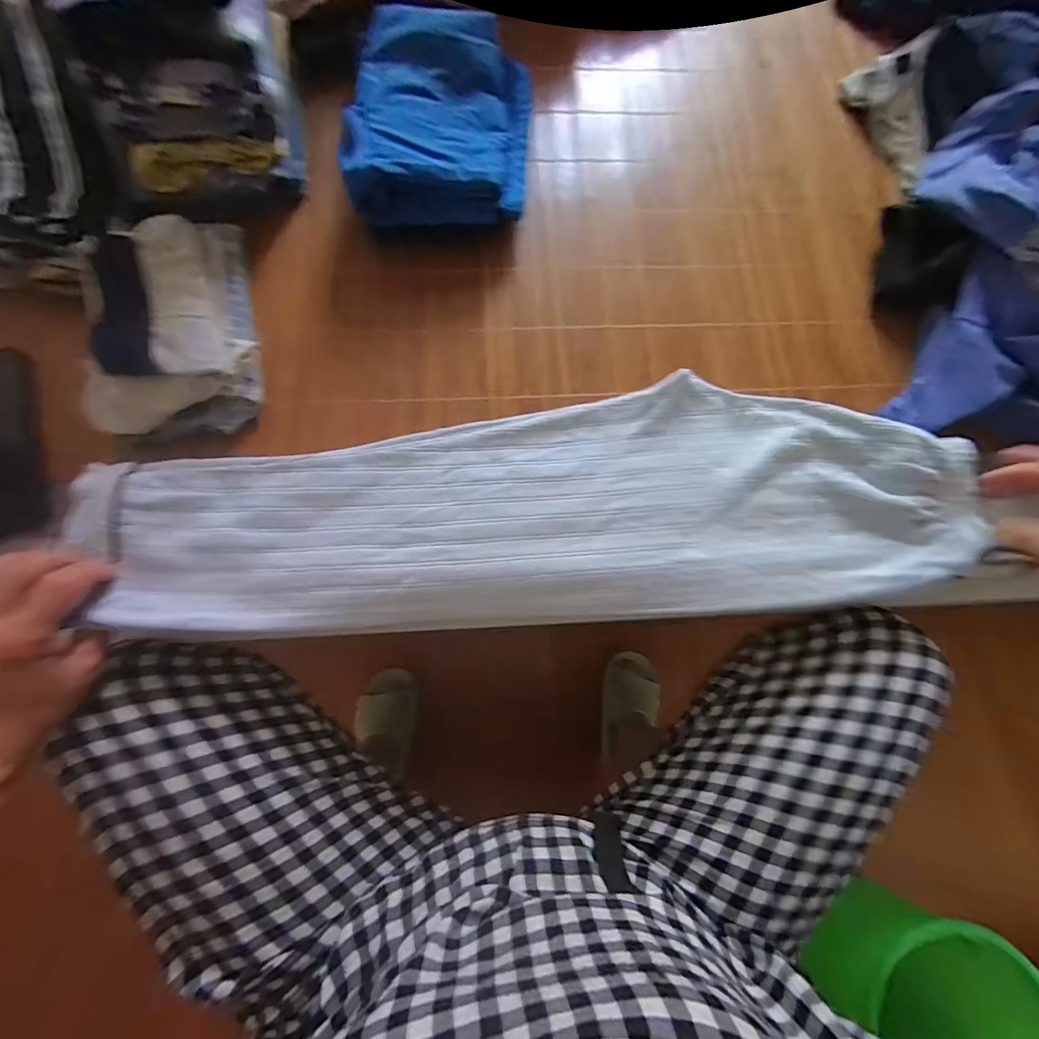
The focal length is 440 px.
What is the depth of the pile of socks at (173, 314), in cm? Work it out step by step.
Edge pixels: (173, 215), (173, 436)
Actual size ~ 18.8 cm
Apparent size = 436 - 215 = 221 px
Distance = focal length * actual size / apparent size = 440 * 18.8 / 221 = 37.4 cm
